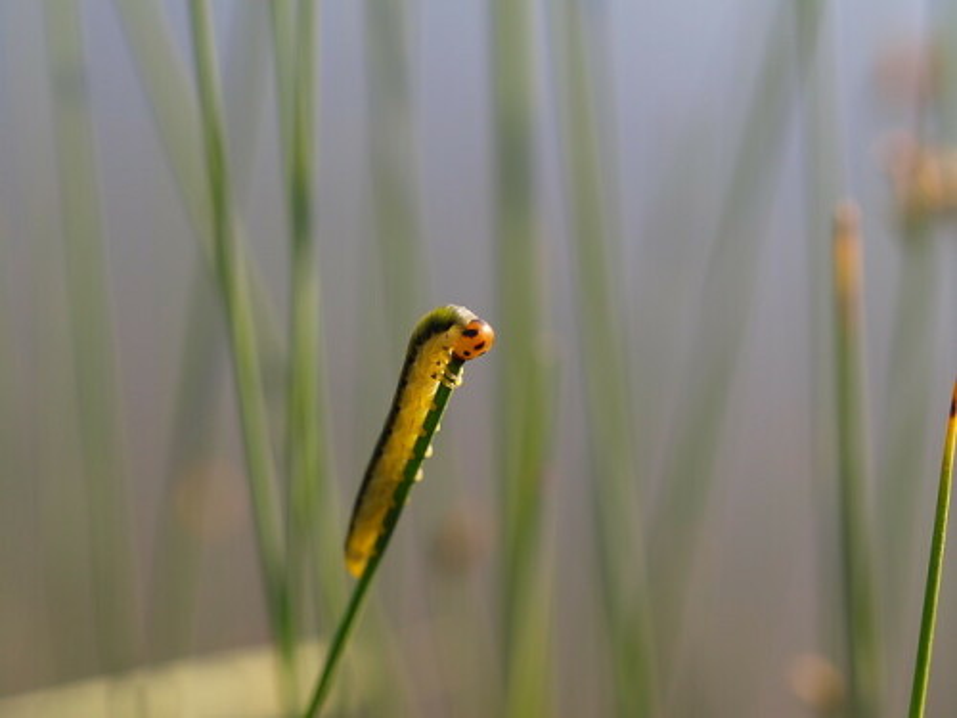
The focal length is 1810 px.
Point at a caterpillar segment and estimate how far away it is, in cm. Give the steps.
Position in the image: (410, 418)
Endpoints: (347, 567), (462, 307)
Size in the image = √((462 − 347)² + (567 − 307)²) = 284 px
True size ≈ 2.0 cm
Distance = focal length × true size / size in the image = 1810 × 2.0 / 284 = 12.7 cm
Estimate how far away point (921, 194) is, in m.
0.181
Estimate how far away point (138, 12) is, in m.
0.188
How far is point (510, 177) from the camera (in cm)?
19.3
